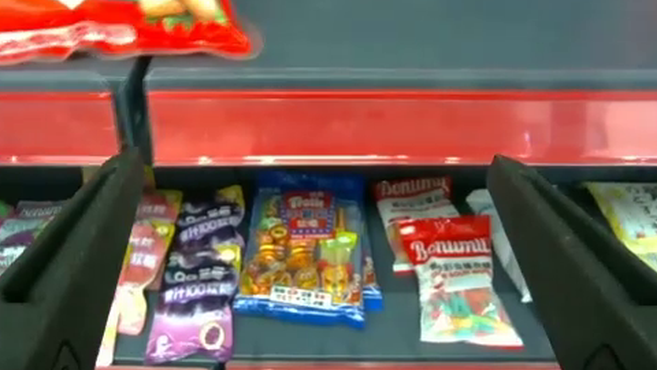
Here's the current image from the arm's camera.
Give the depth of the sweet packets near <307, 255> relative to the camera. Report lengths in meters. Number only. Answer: 0.593
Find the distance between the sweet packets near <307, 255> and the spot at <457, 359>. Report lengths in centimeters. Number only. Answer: 21.8
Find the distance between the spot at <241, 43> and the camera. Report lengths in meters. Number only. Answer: 0.249
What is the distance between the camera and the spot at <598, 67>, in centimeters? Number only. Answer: 25.8
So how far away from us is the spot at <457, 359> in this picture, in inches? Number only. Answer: 21.4
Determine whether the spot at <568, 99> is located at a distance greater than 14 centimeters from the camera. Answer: Yes.
